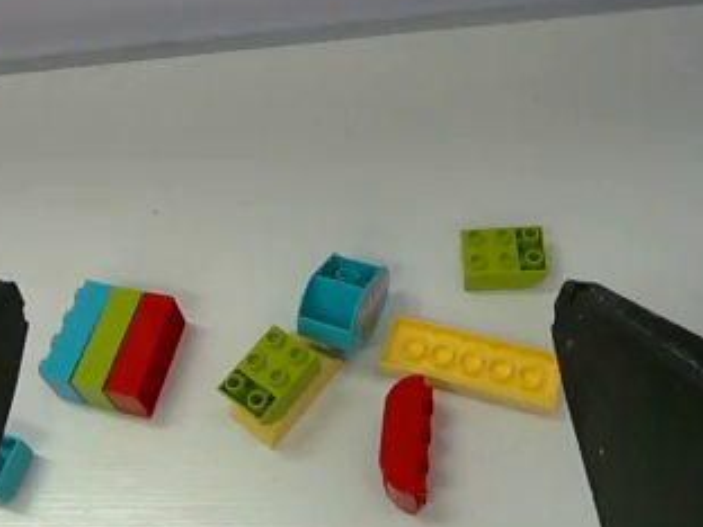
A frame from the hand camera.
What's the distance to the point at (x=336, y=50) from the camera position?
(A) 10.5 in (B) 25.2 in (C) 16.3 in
(B) 25.2 in
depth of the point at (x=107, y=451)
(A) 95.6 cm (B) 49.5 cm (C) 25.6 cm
(B) 49.5 cm
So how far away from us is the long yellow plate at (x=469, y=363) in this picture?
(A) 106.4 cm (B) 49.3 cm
(B) 49.3 cm
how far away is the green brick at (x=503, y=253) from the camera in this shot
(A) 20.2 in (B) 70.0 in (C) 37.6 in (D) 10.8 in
(A) 20.2 in
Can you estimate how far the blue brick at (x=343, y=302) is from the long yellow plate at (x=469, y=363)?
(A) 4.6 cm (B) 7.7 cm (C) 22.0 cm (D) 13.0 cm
(B) 7.7 cm
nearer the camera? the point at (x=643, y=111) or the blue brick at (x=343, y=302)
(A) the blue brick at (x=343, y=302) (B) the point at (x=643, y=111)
(A) the blue brick at (x=343, y=302)
